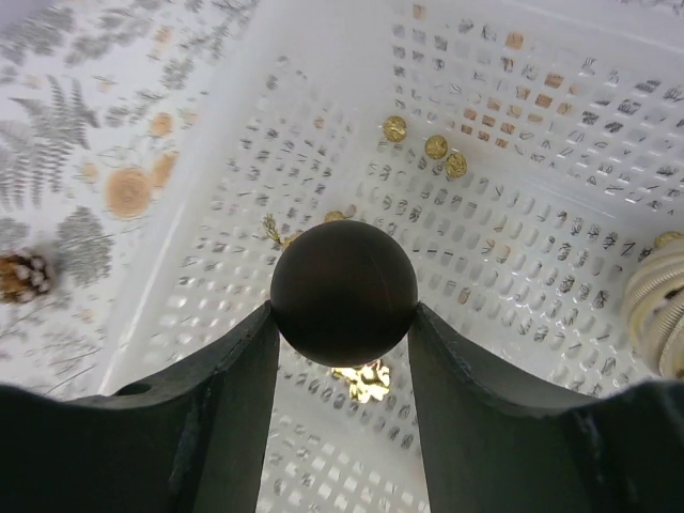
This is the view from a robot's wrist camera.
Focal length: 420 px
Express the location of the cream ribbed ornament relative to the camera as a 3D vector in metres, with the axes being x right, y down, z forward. (0.135, 0.021, 0.179)
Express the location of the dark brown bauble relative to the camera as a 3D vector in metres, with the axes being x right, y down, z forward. (-0.001, 0.009, 0.123)
